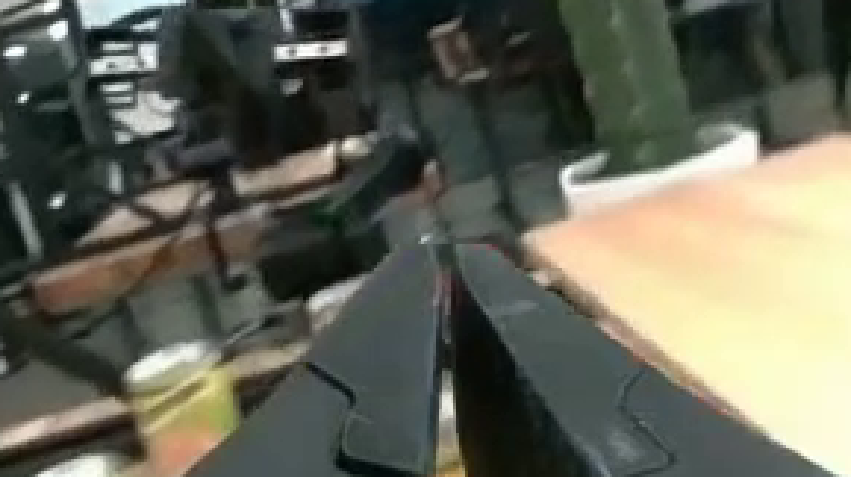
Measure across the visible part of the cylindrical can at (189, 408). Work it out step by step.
True size ≈ 6.4 cm
Opposite edges: (139, 425), (234, 394)
Size in the image = √((234 - 139)² + (425 - 394)²) = 100 px
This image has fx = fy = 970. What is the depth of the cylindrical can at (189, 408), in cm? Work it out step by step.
Depth = focal length × true size / size in the image = 970 × 6.4 / 100 = 62.1 cm
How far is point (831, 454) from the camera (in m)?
0.233
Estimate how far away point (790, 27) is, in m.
4.650
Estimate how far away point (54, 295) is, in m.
1.847
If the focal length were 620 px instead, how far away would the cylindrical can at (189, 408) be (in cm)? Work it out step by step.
Depth = focal length × true size / size in the image = 620 × 6.4 / 100 = 39.7 cm
